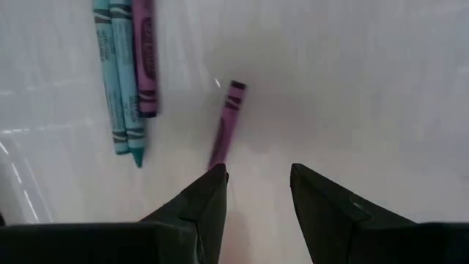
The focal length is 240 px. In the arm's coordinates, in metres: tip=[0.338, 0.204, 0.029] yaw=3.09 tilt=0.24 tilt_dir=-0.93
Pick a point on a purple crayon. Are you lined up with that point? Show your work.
Purple crayon: pixel (225, 125)
Spot straight below the gripper: (261, 160)
Offset right in the image ≈ -0.020 m
Offset up in the image ≈ 0.020 m
Image right, in the arm's axes = (cos(yaw), sin(yaw)) = (cos(3.09), sin(3.09)) = (-0.999, 0.052)
Image up, in the arm's axes = (-sin(yaw), cos(yaw)) = (-0.052, -0.999)
Move = offset right × image right + offset up × image up = -0.020 × (-0.999, 0.052) + 0.020 × (-0.052, -0.999) = (0.019, -0.021) m
New position = tip + move = (0.338, 0.204) + (0.019, -0.021) = (0.357, 0.183) m
Distance to move = √(0.019² + (-0.021)²) = 0.028 m
Lined up (within 0.02 m)? 0.028 ≥ 0.02, so no
